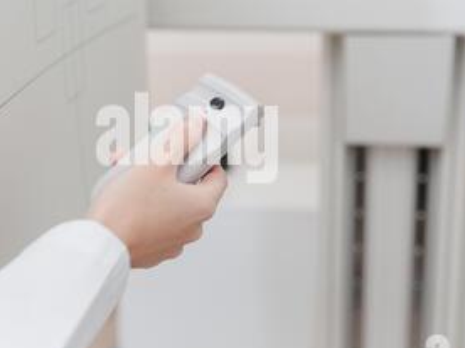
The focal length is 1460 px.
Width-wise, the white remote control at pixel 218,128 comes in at 6 centimeters.
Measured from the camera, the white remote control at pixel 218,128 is 113 centimeters away.
